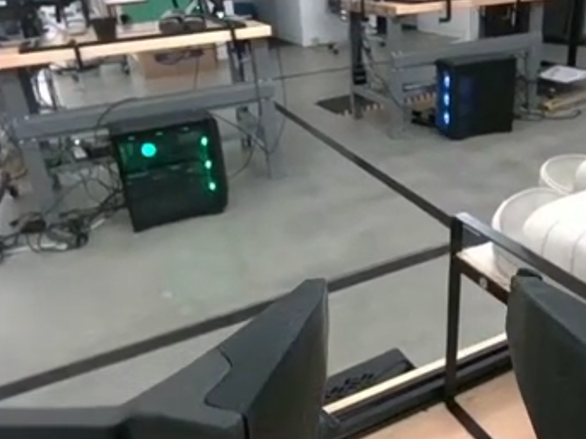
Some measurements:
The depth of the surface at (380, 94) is 386 cm.
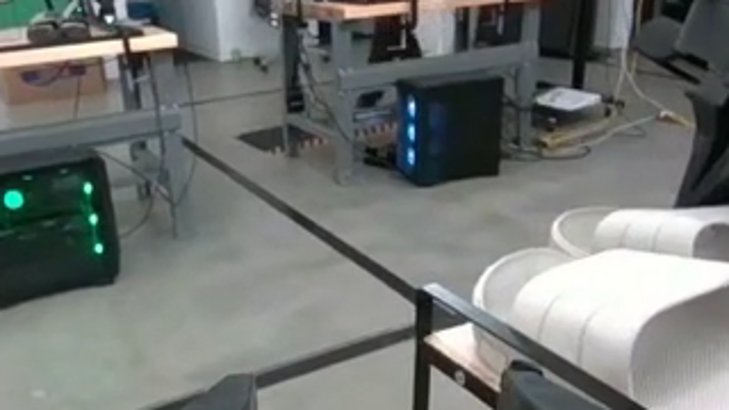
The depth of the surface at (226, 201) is 363 cm.
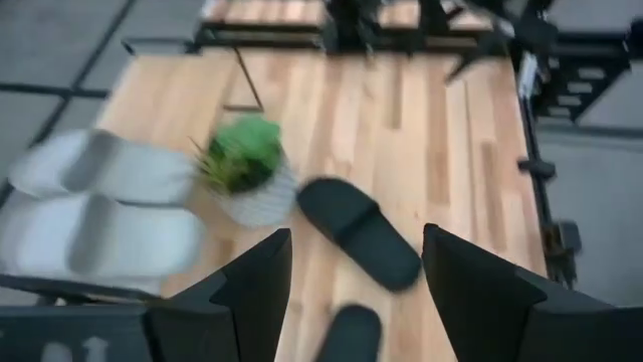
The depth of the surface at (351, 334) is 45 cm.
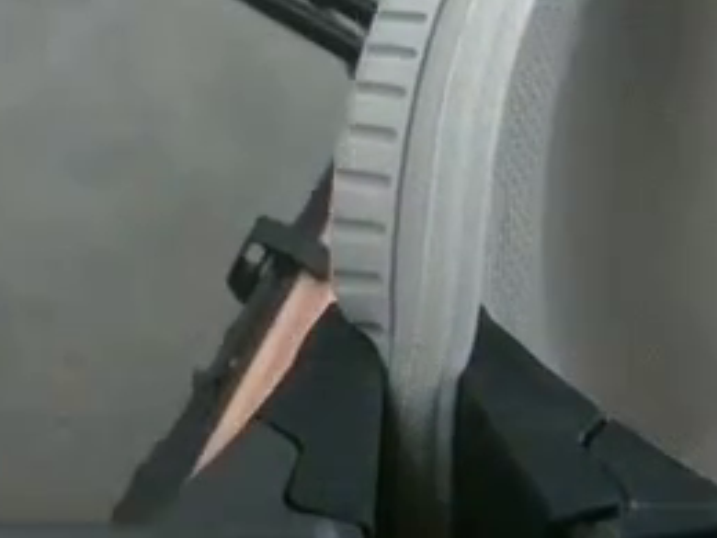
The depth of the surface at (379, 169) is 9 cm.
